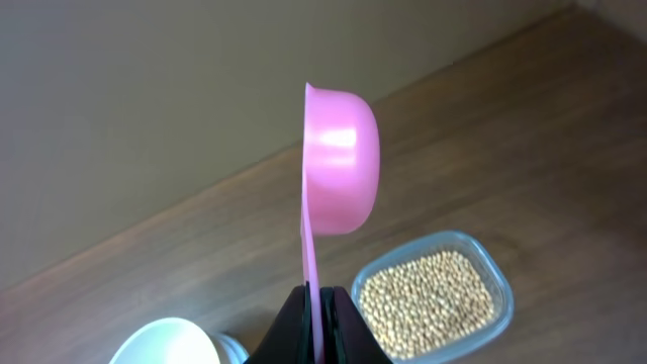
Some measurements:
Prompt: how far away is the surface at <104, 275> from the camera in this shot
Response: Roughly 0.601 m

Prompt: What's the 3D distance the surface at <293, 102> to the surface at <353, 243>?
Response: Roughly 0.246 m

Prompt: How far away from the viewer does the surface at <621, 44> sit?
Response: Roughly 0.508 m

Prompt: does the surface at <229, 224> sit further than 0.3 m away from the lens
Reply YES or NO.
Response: YES

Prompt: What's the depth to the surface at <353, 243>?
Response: Roughly 0.483 m

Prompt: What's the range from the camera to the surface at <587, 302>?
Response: Roughly 0.363 m

